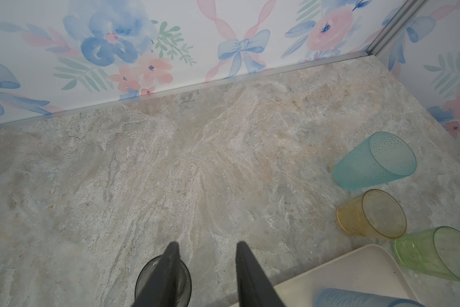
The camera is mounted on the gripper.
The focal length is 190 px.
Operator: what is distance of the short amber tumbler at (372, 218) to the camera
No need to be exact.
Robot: 0.32 m.
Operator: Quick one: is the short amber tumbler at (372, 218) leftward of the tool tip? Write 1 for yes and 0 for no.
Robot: 0
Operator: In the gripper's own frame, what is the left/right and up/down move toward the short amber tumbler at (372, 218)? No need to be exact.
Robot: Right: 0.28 m and down: 0.17 m.
